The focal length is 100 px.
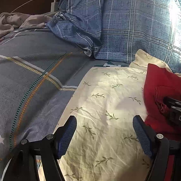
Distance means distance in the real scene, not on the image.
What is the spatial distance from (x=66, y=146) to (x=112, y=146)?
0.08m

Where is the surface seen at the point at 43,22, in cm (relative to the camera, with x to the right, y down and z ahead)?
(-18.0, -24.3, 26.8)

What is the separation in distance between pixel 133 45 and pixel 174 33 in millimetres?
168

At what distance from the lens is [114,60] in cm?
34.3

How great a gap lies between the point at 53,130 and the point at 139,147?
14.8 centimetres

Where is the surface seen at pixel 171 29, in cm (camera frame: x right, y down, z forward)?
(26.7, -21.3, 20.0)

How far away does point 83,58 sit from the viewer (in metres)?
0.32

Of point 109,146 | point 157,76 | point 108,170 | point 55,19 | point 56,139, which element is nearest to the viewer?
point 56,139

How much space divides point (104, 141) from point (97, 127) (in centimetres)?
2.7

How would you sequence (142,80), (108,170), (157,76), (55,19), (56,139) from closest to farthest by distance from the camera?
1. (56,139)
2. (108,170)
3. (157,76)
4. (142,80)
5. (55,19)

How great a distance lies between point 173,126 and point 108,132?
11.0 centimetres

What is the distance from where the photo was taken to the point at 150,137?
65 millimetres

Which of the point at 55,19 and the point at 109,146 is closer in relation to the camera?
the point at 109,146

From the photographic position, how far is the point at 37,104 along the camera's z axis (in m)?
0.19

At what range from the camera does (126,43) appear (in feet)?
0.98

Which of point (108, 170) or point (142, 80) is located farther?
point (142, 80)

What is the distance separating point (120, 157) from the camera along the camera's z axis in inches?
4.38

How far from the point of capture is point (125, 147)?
0.12 meters

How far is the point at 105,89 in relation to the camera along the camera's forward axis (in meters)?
0.21

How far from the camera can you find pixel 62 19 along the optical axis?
288mm

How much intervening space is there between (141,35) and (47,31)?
0.31 meters

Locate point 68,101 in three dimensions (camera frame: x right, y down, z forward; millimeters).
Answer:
(-48, 24, 211)

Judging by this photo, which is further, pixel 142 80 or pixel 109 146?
pixel 142 80
